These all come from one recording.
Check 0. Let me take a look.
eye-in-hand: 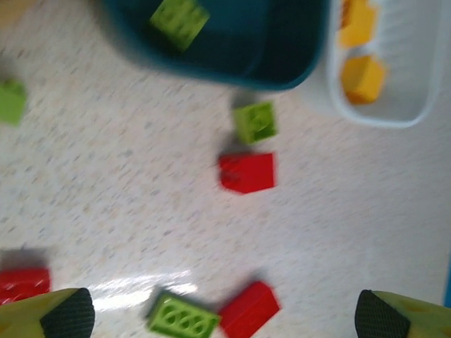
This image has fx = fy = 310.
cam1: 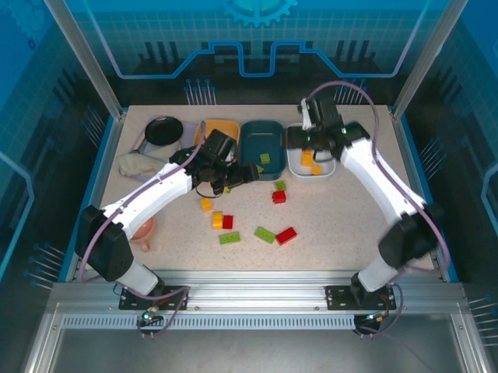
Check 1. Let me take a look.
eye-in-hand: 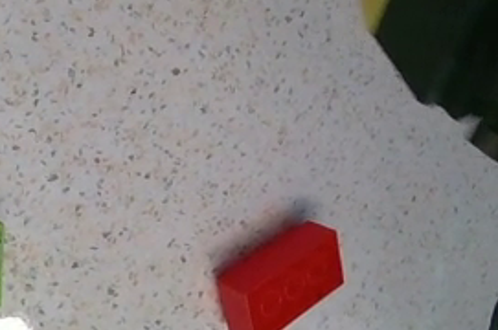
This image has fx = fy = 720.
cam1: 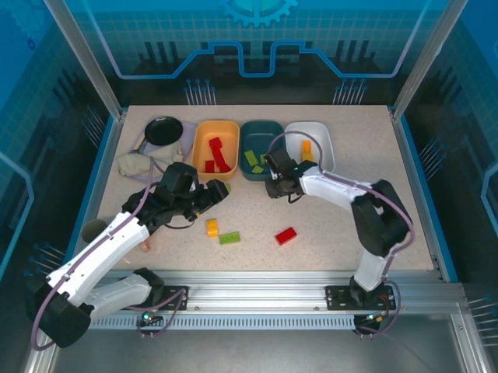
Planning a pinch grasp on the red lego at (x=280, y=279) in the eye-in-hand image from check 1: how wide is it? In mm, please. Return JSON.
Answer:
{"result_mm": 36}
